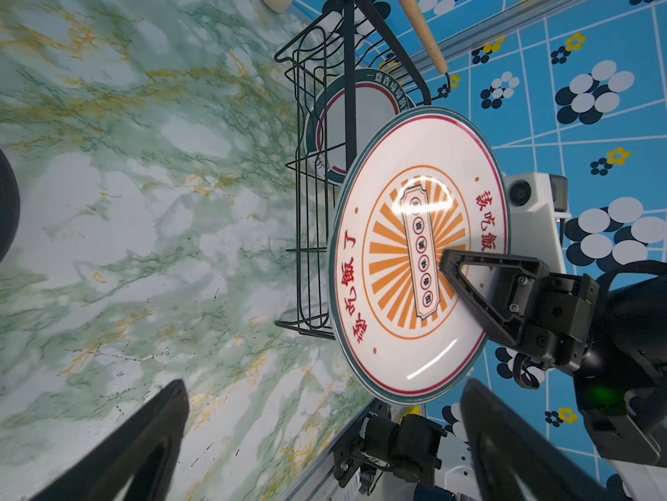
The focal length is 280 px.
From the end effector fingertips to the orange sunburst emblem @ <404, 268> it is 10.9 cm.
